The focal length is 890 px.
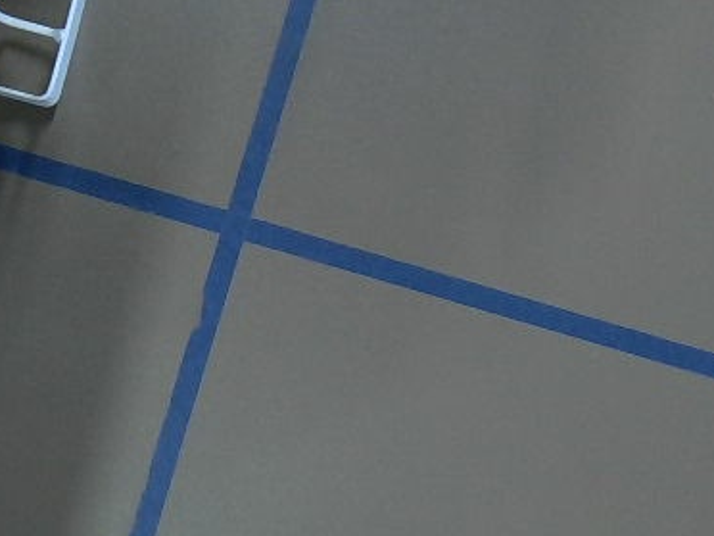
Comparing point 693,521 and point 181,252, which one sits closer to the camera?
point 181,252

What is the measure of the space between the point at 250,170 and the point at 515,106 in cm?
11.1

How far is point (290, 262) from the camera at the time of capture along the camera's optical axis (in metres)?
0.36

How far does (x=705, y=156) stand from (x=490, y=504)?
0.552 ft

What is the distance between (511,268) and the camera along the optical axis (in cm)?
36.9

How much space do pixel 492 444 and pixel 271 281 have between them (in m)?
0.11

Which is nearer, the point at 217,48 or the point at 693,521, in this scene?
the point at 217,48

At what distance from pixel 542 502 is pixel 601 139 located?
15.1cm

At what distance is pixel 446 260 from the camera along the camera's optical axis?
0.37 m

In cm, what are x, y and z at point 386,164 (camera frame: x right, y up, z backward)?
(1.2, 4.2, -36.3)

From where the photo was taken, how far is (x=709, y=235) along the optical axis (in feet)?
1.24

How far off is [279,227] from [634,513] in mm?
188

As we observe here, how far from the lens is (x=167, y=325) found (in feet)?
1.16

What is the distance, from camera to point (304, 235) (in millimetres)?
359

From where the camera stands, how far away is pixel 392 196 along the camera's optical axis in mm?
363

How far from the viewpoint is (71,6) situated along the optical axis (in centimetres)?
33.5

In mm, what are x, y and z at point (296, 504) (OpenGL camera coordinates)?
(-25, -96, -360)

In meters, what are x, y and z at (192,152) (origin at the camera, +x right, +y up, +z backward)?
(-0.066, 0.046, -0.353)

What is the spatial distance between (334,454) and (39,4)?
0.22 metres

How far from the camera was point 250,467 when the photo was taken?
35.7cm
